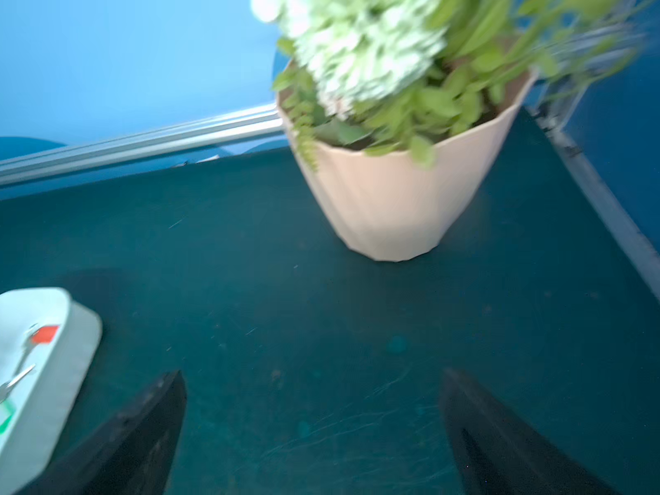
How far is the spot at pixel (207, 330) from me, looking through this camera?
~33.4 centimeters.

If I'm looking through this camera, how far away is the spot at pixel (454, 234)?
~34.9 centimeters.

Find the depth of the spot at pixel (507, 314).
~29.6 centimeters.

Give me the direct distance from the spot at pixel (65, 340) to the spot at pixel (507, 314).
~48.5 centimeters.

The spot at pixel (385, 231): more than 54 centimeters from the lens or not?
No.

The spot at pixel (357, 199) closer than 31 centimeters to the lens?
Yes.

